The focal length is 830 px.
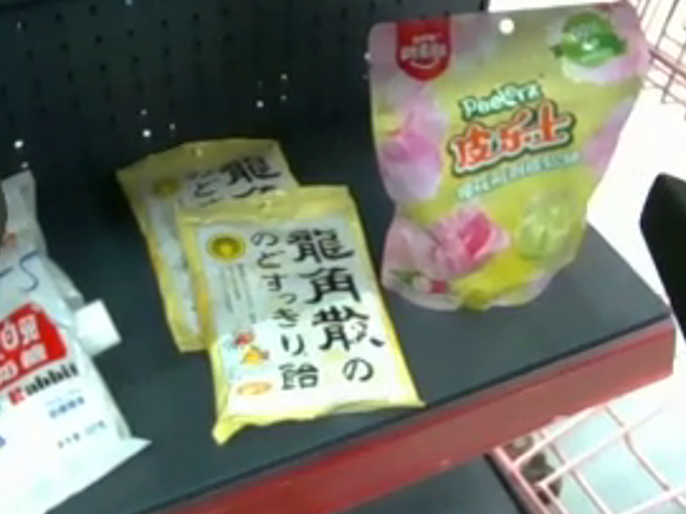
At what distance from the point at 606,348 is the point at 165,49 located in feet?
1.26

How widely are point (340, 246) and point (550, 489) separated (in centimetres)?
51.8

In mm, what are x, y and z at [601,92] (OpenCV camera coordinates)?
(155, -100, 520)

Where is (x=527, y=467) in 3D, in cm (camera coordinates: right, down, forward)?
(20.6, 23.8, 97.5)

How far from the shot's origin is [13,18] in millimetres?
545

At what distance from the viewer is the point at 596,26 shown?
1.686 feet

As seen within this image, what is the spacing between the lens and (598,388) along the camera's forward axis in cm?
60.4

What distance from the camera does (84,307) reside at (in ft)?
1.85

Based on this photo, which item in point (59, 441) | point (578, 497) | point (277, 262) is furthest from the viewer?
point (578, 497)

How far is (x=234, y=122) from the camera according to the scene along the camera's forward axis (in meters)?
0.69

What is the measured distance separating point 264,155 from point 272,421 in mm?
241

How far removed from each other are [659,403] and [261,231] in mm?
811

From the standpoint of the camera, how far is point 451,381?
22.00 inches

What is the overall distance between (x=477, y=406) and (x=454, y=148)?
0.559 ft

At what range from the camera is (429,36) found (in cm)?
49.9

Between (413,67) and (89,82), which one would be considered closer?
(413,67)

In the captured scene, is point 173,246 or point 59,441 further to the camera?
point 173,246

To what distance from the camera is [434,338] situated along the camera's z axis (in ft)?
1.90

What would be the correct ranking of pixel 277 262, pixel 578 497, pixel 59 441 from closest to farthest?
pixel 59 441, pixel 277 262, pixel 578 497

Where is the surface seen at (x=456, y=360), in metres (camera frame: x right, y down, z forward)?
(0.074, 0.070, 0.570)

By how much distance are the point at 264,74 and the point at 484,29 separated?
0.22 metres

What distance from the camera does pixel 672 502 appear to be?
3.546ft

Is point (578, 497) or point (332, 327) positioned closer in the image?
point (332, 327)
